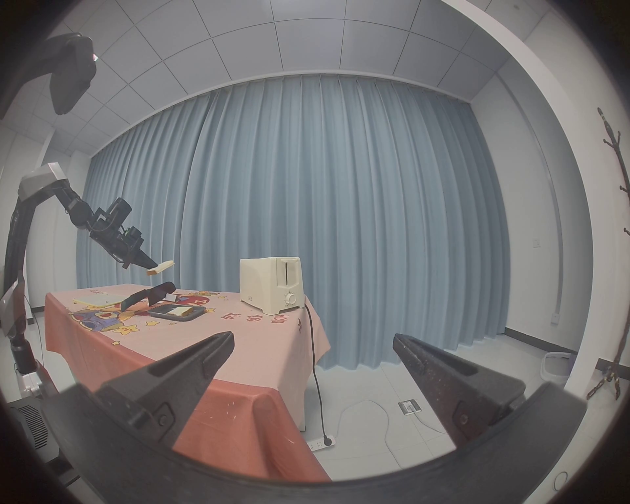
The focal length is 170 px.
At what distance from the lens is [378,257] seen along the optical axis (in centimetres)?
123.3

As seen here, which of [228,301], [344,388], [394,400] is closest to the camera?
[228,301]

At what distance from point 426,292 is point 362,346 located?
0.67 metres

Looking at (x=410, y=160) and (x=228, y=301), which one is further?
(x=410, y=160)

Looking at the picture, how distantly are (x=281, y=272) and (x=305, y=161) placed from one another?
3.734ft

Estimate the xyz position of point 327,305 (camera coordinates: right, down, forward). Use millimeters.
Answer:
(105, 396, 1224)

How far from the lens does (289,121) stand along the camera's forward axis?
1334 millimetres

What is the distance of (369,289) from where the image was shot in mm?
1245

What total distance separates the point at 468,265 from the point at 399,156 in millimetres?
1141

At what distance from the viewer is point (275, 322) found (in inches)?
15.97

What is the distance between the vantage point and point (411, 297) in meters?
1.22

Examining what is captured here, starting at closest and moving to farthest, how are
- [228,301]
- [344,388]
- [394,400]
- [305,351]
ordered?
[305,351] → [228,301] → [394,400] → [344,388]

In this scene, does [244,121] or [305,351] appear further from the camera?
[244,121]

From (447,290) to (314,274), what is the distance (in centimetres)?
112.3

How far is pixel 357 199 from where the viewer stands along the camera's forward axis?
4.191ft

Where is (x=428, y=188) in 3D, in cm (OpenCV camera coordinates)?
(97.5, -53.7, 124.6)

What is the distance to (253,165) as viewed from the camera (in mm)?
1287

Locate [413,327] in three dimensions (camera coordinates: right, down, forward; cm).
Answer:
(81.2, 61.5, 120.6)

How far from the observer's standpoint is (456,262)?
47.37 inches

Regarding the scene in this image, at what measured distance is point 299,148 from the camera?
1.28 m

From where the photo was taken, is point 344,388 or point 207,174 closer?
point 344,388

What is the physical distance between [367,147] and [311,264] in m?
1.09

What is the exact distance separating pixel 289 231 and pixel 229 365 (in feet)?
3.66
